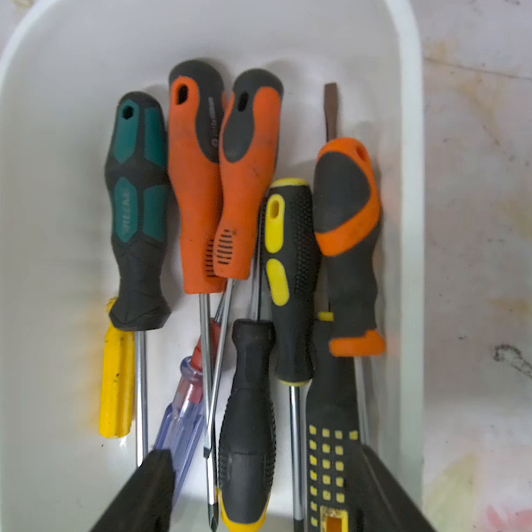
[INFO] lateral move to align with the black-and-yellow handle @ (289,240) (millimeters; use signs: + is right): +13
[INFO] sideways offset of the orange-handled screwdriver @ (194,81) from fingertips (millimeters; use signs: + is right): -29
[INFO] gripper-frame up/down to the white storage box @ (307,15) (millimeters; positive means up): +107
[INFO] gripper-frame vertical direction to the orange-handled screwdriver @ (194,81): up
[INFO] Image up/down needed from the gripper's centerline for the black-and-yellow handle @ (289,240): up
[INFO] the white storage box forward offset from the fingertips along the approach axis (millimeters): 103
